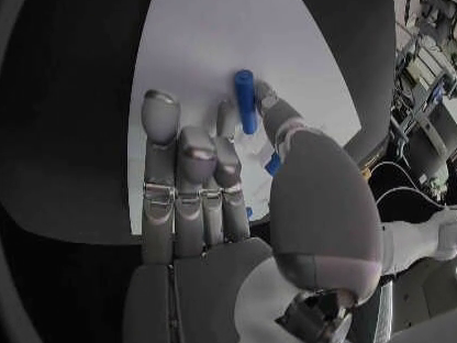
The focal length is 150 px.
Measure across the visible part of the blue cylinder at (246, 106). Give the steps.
Physical span ≈ 4.9 cm
Edge pixels: (242, 71), (250, 133)
Apparent span = √((250 − 242)² + (133 − 71)²) = 63 px
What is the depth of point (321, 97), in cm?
16.4
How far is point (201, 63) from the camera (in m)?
0.096
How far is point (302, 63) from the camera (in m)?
0.123
